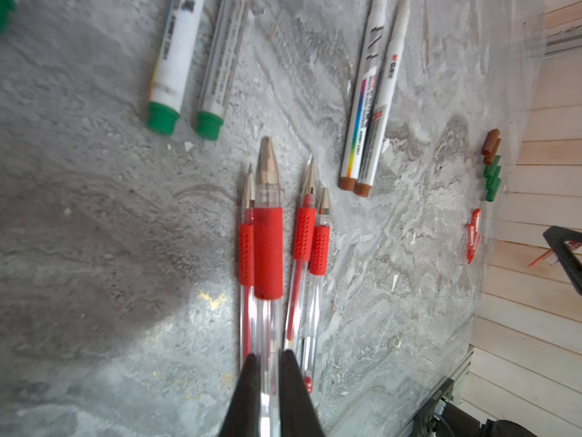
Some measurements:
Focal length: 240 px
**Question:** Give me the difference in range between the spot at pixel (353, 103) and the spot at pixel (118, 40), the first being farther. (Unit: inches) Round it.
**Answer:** 3in

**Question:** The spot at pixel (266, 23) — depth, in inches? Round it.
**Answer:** 4in

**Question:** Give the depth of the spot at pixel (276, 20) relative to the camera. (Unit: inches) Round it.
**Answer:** 4in

